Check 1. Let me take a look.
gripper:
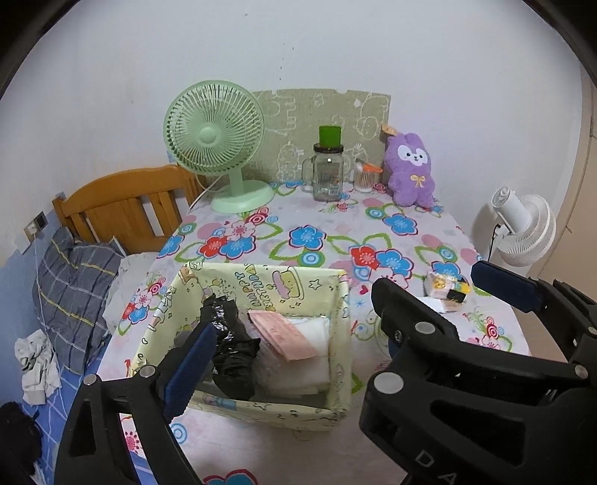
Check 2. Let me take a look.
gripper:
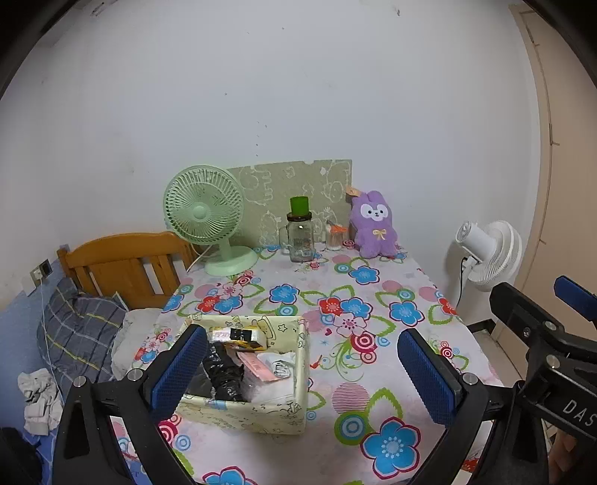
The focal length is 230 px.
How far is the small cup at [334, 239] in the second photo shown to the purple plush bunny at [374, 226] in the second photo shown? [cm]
13.7 cm
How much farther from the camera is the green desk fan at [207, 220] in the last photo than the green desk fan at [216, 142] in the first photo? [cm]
14.2 cm
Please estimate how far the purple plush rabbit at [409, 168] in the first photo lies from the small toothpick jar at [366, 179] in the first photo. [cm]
12.5 cm
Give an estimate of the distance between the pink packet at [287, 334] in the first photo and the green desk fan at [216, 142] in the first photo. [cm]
37.7 cm
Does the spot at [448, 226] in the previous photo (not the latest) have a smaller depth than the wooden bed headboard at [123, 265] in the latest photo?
yes
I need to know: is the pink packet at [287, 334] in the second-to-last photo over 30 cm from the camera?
no
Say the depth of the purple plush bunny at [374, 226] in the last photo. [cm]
66.5 cm
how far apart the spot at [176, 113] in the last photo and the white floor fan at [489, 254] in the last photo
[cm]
121.0 cm
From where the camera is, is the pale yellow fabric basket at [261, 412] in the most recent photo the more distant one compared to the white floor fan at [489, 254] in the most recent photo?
no
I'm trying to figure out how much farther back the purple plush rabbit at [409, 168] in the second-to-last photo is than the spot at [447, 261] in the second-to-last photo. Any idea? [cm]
12.4 cm
